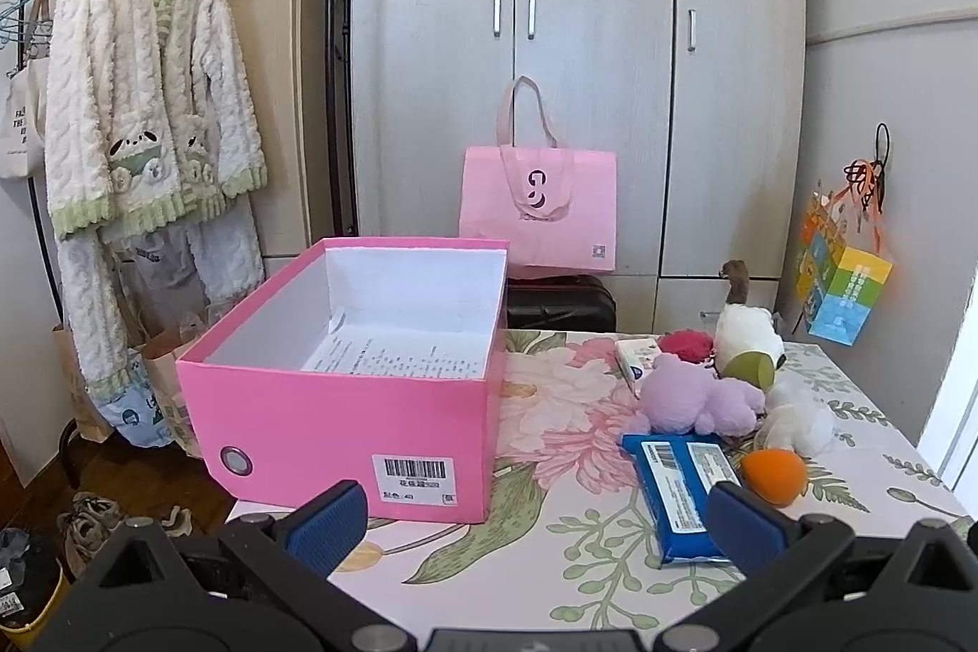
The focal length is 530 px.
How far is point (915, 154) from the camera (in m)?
0.700
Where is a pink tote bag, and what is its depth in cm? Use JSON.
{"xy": [537, 208], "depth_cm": 103.3}
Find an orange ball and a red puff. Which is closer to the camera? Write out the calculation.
Orange ball: at (775, 474), depth: about 34.6 cm
Red puff: at (686, 343), depth: about 50.2 cm
Comparison: 34.6 < 50.2
Answer: orange ball
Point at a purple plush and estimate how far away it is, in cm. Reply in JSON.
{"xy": [697, 400], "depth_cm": 39.9}
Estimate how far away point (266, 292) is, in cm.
40.6
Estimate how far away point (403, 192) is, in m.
1.106
